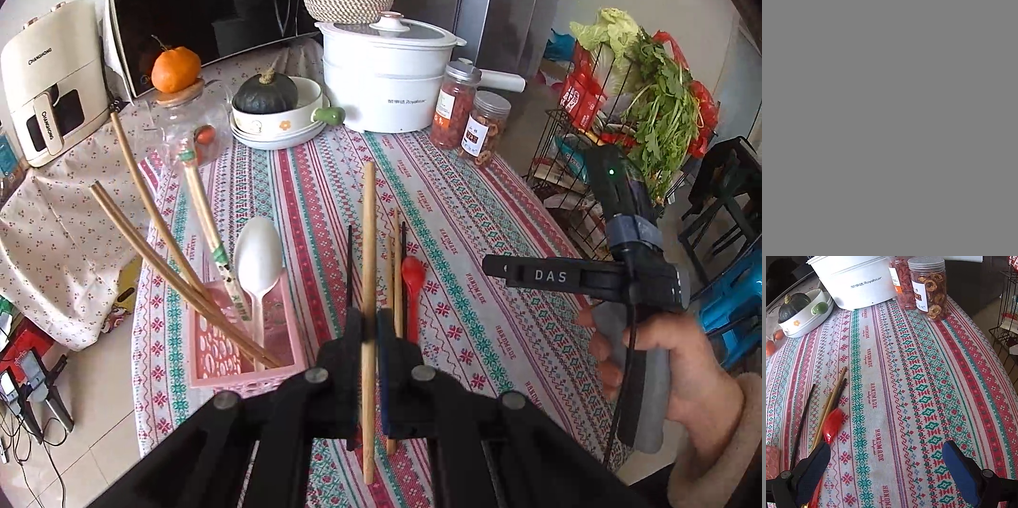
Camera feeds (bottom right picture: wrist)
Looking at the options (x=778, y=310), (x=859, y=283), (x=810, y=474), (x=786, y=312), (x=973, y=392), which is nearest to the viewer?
(x=810, y=474)

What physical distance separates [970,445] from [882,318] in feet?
0.899

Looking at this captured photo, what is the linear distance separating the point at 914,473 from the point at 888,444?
1.82 inches

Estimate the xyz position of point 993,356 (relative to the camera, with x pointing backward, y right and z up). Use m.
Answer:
(-0.197, 0.157, 0.045)

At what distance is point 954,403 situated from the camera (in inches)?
6.92

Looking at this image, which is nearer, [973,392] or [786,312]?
[973,392]

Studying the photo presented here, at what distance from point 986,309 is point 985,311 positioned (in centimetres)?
2.6

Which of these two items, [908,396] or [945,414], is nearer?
[945,414]

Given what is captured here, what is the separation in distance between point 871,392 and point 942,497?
0.165 m

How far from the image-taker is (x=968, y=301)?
556mm

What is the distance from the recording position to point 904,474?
0.147 metres

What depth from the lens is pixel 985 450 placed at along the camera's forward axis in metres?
0.135

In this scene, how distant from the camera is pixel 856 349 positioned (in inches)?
10.53

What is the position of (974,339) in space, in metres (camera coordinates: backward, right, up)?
(-0.220, 0.136, 0.075)

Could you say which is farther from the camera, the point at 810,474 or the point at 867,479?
the point at 867,479

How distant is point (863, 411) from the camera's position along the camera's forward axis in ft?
0.661

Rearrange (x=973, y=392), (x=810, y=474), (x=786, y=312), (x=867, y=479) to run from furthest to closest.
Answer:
(x=786, y=312)
(x=973, y=392)
(x=867, y=479)
(x=810, y=474)

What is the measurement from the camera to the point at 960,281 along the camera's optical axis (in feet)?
1.460

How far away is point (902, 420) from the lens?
0.182 m

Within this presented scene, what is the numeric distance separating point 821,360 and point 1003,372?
1.041 ft

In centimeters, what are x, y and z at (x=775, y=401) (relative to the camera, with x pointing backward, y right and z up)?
(-25.8, -25.2, -3.5)

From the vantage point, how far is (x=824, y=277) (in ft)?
0.842

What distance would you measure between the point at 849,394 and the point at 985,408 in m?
0.190
